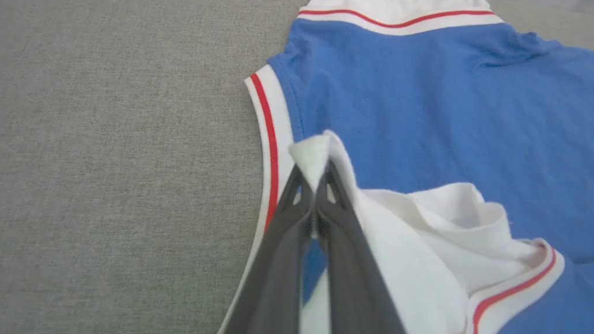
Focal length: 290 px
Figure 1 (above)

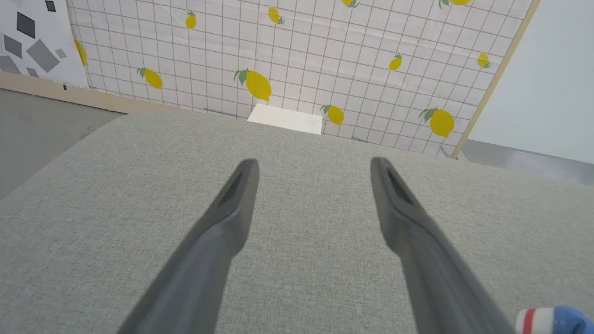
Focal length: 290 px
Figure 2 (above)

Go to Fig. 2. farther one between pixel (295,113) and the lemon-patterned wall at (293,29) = pixel (295,113)
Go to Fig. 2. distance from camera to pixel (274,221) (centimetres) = 26
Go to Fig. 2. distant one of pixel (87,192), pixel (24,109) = pixel (24,109)
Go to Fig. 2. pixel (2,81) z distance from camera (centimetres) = 97
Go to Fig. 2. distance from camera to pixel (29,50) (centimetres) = 89
